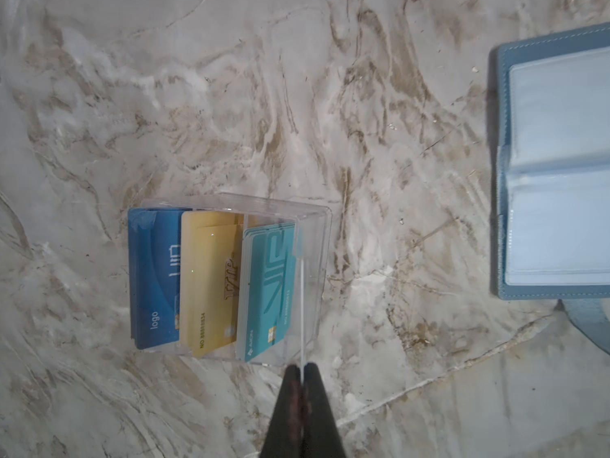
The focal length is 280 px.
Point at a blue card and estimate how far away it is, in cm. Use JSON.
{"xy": [155, 225], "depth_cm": 17.4}
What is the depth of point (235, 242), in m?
0.184
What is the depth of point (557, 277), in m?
0.186
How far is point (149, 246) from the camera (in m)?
0.175
